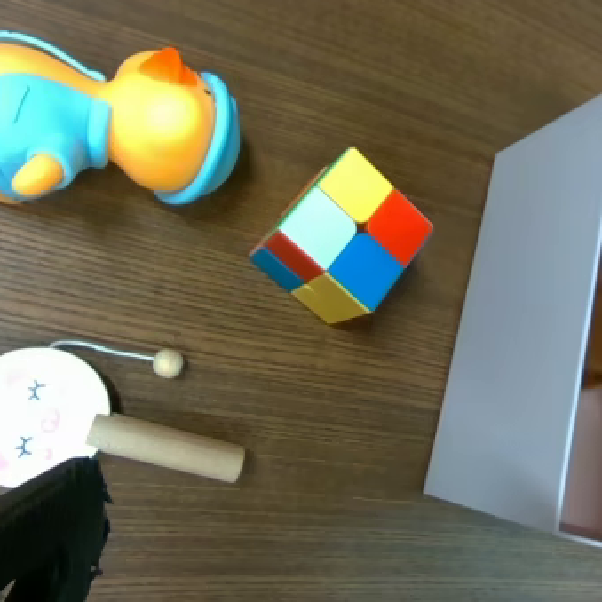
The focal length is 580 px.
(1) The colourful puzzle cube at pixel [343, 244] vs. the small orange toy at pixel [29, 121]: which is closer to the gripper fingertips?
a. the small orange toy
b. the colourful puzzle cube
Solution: b
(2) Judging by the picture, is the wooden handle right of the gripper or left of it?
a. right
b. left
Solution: b
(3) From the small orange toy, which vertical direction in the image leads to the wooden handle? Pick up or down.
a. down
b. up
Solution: a
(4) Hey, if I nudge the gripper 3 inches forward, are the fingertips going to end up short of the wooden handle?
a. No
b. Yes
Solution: b
